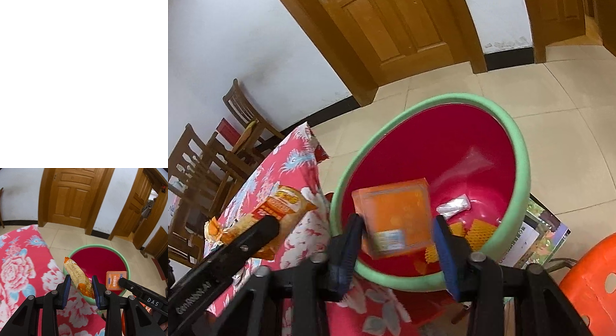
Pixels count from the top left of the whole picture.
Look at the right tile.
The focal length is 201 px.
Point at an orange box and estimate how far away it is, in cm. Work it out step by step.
Location: (396, 216)
Edge pixels: (365, 225), (431, 213)
Apparent size = sqrt((431 - 365)^2 + (225 - 213)^2) = 67 px
True size ≈ 4.2 cm
Depth = focal length * true size / apparent size = 201 * 4.2 / 67 = 12.6 cm
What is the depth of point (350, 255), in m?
0.085
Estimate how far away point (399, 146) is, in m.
0.328
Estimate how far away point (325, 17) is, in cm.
105.1
